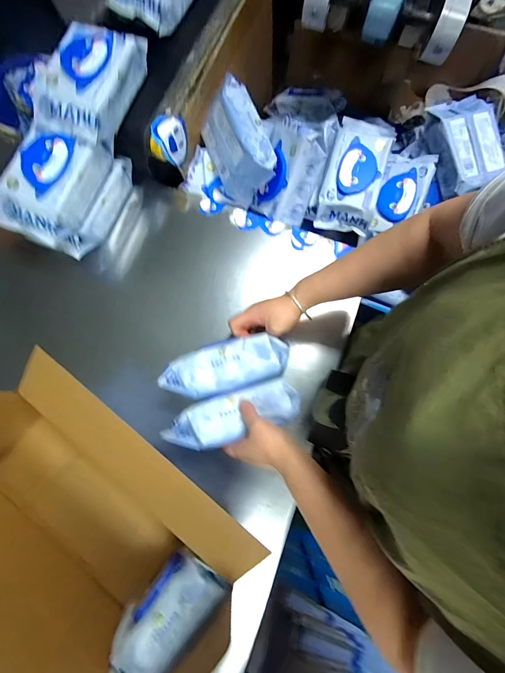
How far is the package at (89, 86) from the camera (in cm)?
54.0
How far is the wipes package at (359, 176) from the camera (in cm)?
62.0
